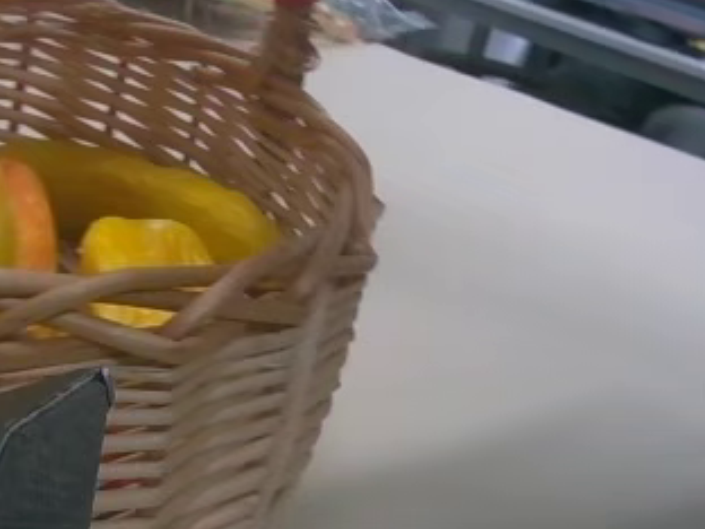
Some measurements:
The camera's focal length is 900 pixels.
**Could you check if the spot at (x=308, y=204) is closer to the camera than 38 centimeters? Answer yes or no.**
yes

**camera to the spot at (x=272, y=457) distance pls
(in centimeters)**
22.3 centimeters

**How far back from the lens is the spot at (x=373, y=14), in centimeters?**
78.3 centimeters

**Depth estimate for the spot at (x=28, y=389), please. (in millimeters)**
88 millimeters

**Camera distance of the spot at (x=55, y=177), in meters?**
0.323 meters

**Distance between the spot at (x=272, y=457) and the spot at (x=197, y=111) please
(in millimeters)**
148 millimeters

